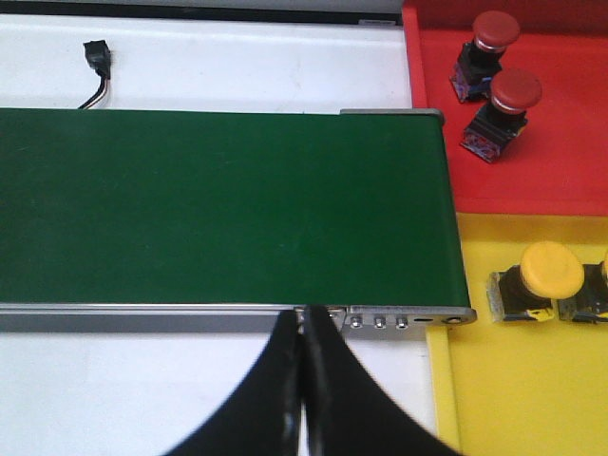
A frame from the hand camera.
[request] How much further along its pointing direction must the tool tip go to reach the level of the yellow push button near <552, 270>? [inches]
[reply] 6.6 inches
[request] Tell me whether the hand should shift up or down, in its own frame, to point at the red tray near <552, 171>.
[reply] down
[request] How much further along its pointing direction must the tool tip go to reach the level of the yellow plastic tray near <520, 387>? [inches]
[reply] 6.8 inches
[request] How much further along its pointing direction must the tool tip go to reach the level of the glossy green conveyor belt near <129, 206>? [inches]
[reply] 7.9 inches
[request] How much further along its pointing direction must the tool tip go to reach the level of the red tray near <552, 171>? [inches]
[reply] 12.1 inches
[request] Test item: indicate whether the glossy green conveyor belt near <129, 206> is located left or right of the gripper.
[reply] left
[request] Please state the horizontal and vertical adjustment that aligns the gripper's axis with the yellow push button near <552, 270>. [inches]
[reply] right 6.0 inches / down 2.5 inches
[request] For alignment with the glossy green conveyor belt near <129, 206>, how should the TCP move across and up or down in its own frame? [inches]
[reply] left 4.7 inches / down 1.3 inches
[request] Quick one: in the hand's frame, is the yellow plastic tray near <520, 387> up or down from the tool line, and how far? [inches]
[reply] down 6.2 inches
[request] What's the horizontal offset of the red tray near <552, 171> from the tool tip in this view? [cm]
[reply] right 21.7 centimetres
